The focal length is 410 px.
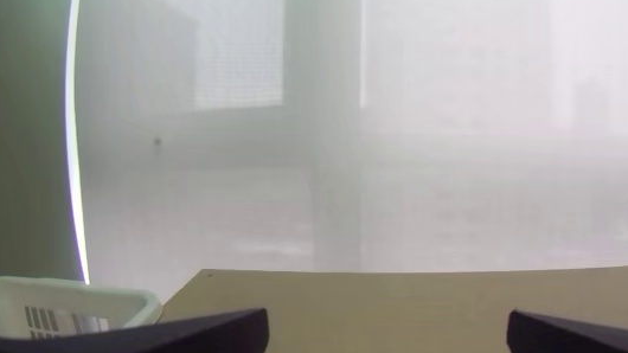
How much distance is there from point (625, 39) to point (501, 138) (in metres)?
0.31

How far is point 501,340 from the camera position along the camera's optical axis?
12.70 inches

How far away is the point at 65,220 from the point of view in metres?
0.79

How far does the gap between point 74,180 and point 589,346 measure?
0.91m

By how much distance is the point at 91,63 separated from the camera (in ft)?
2.33

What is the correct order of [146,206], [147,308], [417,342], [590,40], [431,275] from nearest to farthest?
[417,342]
[147,308]
[431,275]
[590,40]
[146,206]

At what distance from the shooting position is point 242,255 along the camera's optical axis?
708 mm

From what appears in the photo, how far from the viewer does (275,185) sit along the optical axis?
68.1 centimetres

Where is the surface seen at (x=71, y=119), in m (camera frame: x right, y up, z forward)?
(-0.515, 0.130, 0.749)

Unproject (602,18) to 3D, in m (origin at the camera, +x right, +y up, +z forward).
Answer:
(0.486, 0.298, 0.548)

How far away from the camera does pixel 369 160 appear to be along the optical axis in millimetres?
651

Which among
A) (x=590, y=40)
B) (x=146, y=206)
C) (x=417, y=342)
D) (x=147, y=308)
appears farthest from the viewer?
(x=146, y=206)

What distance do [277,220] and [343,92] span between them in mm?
237

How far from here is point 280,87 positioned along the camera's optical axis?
25.82 inches

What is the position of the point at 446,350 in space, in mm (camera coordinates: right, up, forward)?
(112, -151, 320)

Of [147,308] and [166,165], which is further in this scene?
[166,165]

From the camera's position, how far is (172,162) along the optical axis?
70.6 cm

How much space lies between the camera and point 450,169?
632 millimetres

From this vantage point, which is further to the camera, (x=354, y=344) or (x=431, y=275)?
(x=431, y=275)

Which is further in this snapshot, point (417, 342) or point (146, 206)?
point (146, 206)

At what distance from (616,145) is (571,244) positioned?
0.660 feet

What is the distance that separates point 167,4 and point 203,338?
729 millimetres

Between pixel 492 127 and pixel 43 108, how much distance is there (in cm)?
91.3
